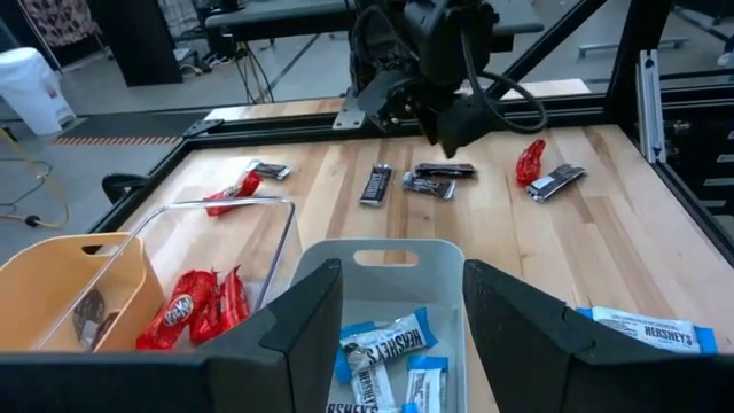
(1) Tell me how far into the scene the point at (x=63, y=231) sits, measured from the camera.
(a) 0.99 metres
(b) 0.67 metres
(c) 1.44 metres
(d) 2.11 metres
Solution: (d) 2.11 metres
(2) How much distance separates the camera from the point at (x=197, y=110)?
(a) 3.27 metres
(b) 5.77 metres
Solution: (a) 3.27 metres
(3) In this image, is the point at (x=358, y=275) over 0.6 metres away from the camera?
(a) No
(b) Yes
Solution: (a) No
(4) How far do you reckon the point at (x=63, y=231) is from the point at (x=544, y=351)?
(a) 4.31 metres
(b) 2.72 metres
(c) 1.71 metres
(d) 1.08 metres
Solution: (b) 2.72 metres
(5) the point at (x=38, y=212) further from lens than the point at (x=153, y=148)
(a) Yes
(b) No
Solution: (b) No
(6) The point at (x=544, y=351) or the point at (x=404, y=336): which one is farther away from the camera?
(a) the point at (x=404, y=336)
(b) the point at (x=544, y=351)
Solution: (a) the point at (x=404, y=336)
